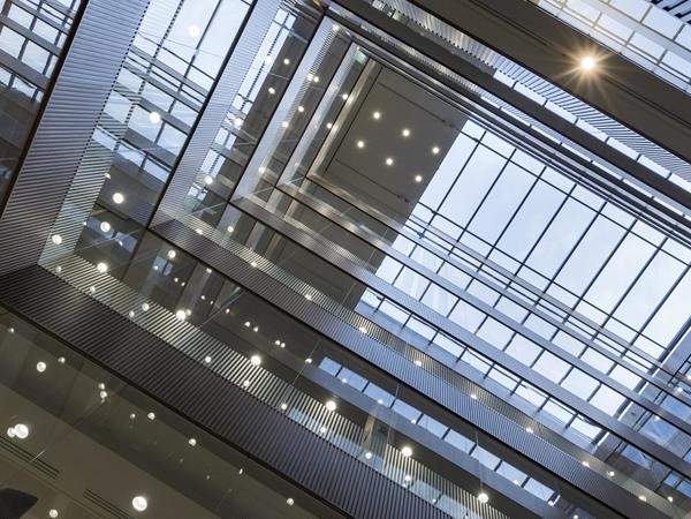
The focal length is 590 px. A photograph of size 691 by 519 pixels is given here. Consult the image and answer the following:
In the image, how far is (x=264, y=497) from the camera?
20.0ft

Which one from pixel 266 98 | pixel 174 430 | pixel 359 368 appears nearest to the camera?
pixel 174 430

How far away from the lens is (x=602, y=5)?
22.0 feet

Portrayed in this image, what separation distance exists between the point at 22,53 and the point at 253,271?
5.10 metres

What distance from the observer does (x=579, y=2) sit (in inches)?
257

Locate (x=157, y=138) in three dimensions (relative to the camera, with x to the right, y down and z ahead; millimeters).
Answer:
(-2917, -1865, 9211)

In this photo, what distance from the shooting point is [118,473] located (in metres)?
5.50

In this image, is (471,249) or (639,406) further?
(471,249)

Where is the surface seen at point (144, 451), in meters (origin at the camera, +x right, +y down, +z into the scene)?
(-1.97, 1.88, 5.82)

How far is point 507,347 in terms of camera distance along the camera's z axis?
13.6 m

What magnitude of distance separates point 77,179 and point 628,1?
277 inches

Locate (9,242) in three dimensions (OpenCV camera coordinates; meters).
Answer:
(-3.78, -0.19, 6.71)

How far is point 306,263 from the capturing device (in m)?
11.8

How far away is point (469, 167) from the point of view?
1936 centimetres

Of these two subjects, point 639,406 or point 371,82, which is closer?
point 639,406

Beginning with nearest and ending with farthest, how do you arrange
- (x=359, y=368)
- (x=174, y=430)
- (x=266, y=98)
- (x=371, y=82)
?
(x=174, y=430) → (x=359, y=368) → (x=266, y=98) → (x=371, y=82)

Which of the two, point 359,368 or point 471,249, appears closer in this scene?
point 359,368

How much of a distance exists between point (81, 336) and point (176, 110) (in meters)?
4.22

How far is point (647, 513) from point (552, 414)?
2.67 m

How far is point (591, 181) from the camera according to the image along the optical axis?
12693 mm

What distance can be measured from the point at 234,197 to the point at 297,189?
107 inches

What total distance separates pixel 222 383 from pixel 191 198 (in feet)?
15.4

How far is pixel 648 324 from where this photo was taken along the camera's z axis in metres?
18.7
